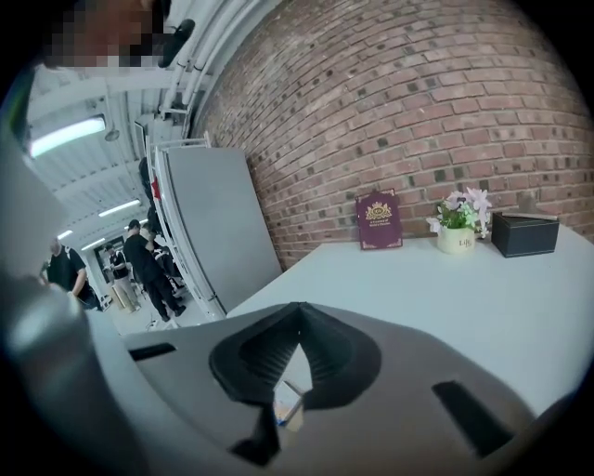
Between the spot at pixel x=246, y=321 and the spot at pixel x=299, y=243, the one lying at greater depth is the spot at pixel x=299, y=243.
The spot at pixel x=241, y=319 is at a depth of 75 mm.
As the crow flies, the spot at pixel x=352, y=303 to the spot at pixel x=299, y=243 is 634 mm.
